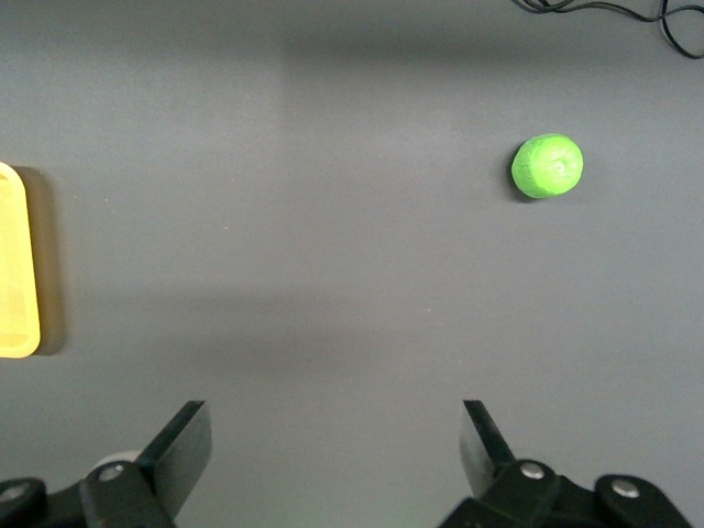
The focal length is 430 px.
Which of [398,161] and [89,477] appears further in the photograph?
[398,161]

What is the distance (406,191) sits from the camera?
54.0cm

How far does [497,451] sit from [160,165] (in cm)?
55.0

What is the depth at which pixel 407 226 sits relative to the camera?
0.549 m

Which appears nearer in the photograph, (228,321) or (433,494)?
(228,321)

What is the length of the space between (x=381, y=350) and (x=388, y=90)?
0.336m

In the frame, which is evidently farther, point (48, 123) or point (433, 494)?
point (433, 494)

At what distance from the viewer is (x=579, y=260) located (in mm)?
549

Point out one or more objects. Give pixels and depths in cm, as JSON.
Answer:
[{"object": "apple", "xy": [548, 166], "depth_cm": 46.8}]

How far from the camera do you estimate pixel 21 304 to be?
0.588 m

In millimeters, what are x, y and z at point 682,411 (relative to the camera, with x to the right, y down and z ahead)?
(454, 203, 584)

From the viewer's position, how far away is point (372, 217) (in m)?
0.548

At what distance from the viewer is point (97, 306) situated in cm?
58.8

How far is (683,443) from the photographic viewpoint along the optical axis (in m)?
0.593

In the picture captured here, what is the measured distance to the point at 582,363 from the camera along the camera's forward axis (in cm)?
57.6

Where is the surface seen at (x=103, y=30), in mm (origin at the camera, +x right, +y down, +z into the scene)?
(-308, -289, 517)

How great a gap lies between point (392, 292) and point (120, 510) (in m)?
0.490

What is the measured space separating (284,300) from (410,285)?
17.1 centimetres
